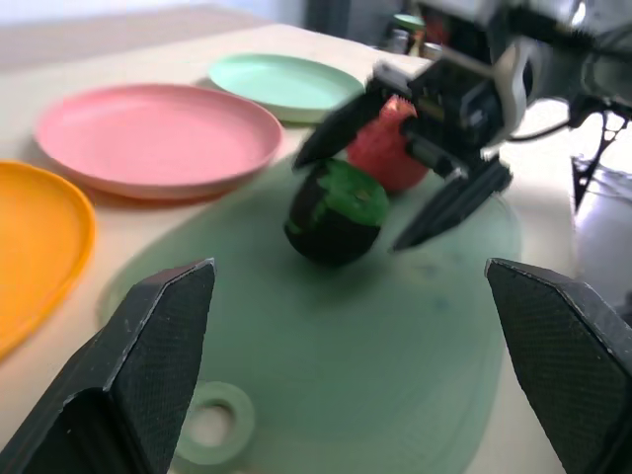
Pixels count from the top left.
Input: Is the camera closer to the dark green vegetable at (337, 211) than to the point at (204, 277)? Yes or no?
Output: No
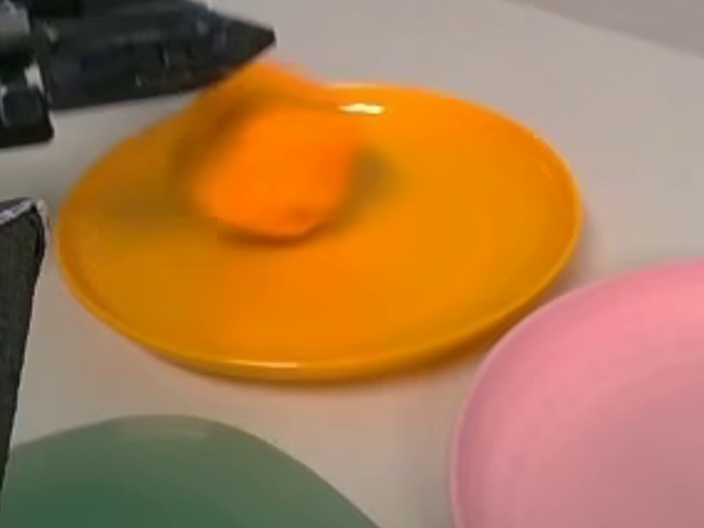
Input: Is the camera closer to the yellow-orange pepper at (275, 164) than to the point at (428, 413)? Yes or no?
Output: No
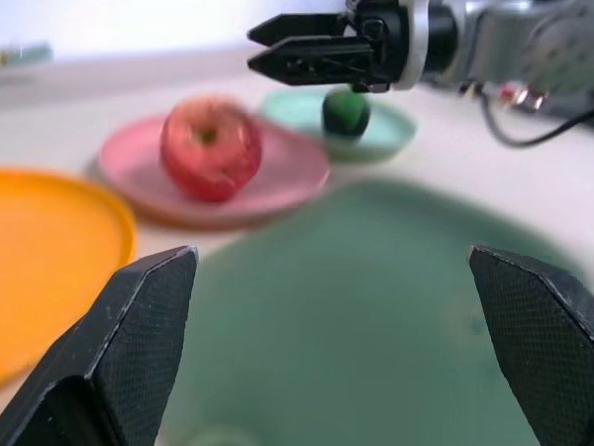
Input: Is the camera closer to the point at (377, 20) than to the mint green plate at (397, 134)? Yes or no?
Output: Yes
